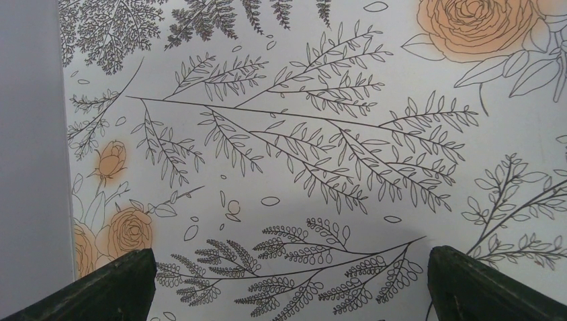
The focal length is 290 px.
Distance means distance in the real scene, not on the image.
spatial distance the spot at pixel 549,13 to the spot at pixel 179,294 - 0.176 m.
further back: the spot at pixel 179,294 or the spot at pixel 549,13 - The spot at pixel 179,294.
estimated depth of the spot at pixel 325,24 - 0.123 m.
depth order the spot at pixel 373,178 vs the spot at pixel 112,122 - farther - The spot at pixel 112,122.
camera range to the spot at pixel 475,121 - 0.100 m.
